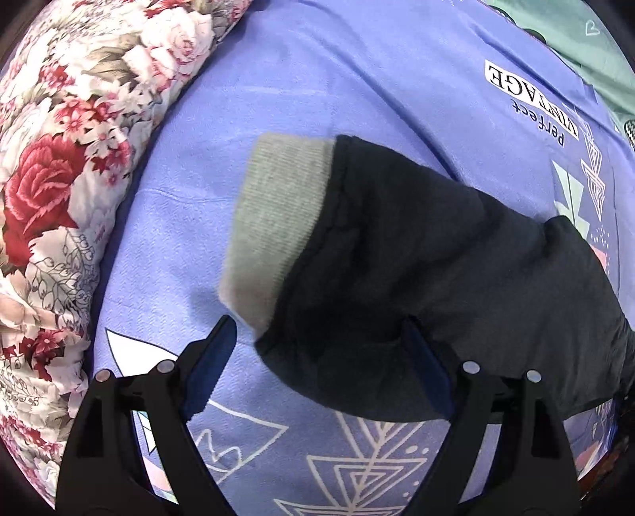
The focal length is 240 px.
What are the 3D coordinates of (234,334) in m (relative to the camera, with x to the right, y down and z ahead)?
(-0.041, 0.040, 0.113)

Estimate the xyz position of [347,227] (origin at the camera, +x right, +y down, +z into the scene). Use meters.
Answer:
(0.014, -0.012, 0.106)

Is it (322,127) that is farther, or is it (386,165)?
(322,127)

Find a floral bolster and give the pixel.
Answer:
[71, 167]

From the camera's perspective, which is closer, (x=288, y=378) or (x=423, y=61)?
(x=288, y=378)

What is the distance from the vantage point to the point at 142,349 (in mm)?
136

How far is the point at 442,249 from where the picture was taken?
11.3 centimetres

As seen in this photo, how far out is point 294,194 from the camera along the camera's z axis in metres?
0.100

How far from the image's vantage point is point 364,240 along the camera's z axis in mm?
108

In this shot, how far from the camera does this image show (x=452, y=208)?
112 mm

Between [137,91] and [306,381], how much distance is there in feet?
0.677

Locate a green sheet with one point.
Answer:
(575, 35)

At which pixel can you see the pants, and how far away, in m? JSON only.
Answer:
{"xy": [417, 278], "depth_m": 0.112}

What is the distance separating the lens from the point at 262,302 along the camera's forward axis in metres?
0.108

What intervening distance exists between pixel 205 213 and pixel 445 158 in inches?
7.13

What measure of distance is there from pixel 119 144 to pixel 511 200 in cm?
30.7

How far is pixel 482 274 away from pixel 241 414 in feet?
0.567

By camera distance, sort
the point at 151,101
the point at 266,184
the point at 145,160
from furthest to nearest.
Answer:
the point at 145,160, the point at 151,101, the point at 266,184

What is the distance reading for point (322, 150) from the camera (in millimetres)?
101

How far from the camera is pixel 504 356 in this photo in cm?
11.1
